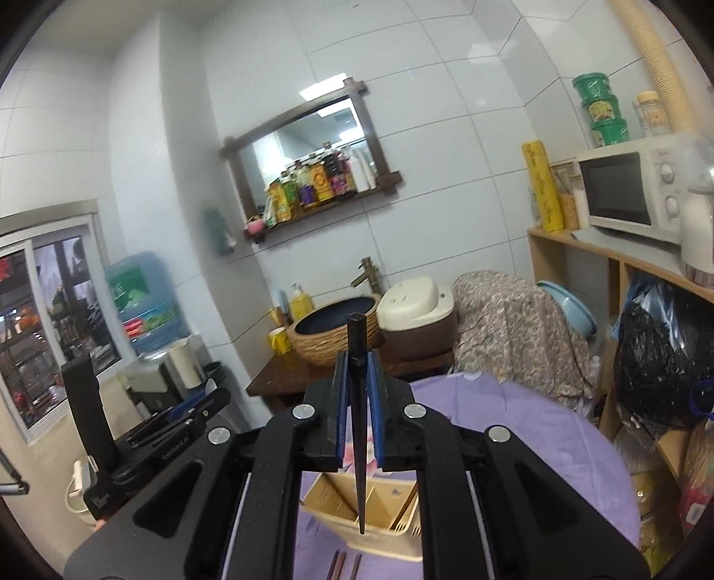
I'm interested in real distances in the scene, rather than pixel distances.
The straight-line distance between the spot at pixel (457, 271) and the spot at pixel (267, 163) is 1036 mm.
The distance from the camera to the spot at pixel (229, 259) is 1109 mm.
The spot at pixel (229, 259) and the spot at pixel (319, 400) sit about 1172 mm from each other.
From the lens, the spot at pixel (548, 314) is about 697 mm away.
The spot at pixel (267, 163) is at a depth of 1185 mm.
The picture puts the spot at pixel (319, 400) at a depth of 86 mm.
The 3D distance between the spot at pixel (499, 199) and the spot at pixel (548, 314) comes to 590 mm.
